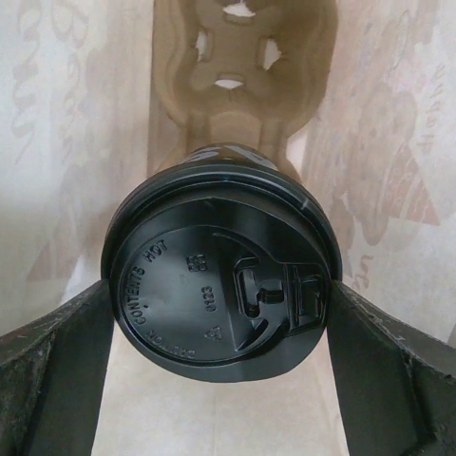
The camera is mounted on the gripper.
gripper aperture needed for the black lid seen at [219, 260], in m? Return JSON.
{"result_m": 0.08}
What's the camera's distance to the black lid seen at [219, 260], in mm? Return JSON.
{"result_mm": 135}
